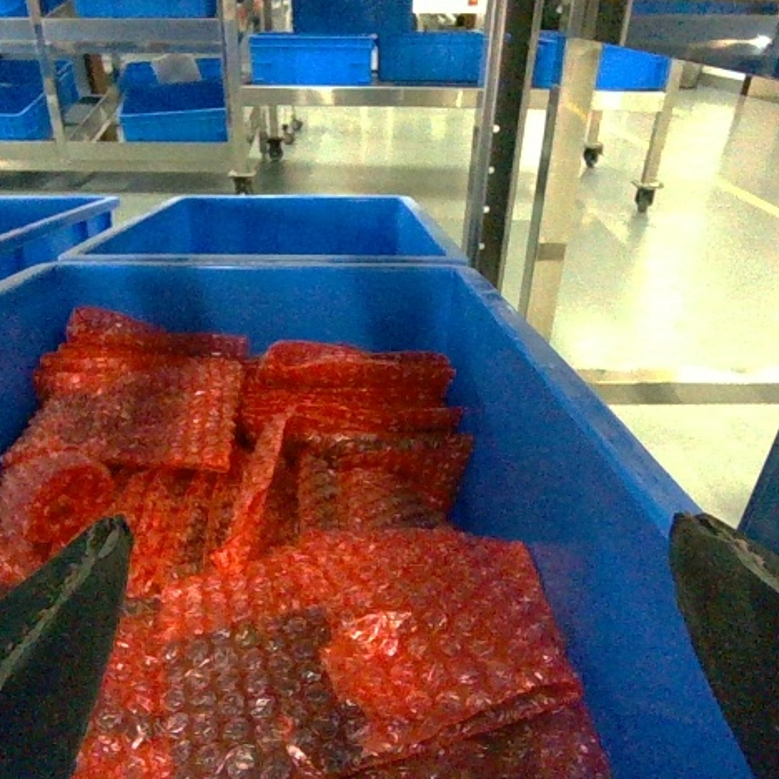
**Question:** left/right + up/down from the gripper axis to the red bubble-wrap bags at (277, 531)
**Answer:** 4.1 cm to the left; 16.1 cm down

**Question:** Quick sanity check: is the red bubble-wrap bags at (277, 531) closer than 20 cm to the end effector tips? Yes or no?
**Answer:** No

